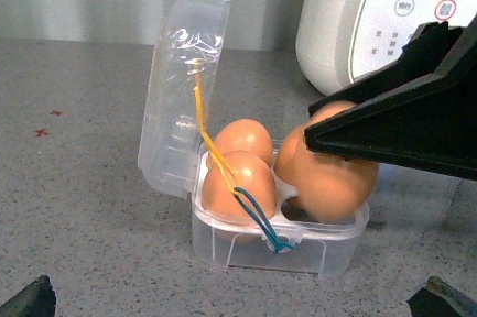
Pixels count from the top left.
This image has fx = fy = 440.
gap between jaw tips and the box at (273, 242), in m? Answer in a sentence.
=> The distance separating the box at (273, 242) from the fingertips is 0.13 m.
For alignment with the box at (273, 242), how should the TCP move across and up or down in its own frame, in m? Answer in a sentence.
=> Aligning the claw with the box at (273, 242) in the gripper's frame takes 0.03 m right and 0.06 m down.
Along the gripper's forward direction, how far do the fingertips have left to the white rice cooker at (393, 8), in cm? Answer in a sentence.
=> In the pointing direction, the distance still to close between the jaws and the white rice cooker at (393, 8) is 35 cm.
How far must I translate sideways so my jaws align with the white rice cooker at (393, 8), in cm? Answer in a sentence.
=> The TCP must translate sideways to align with the white rice cooker at (393, 8), by 17 cm right.
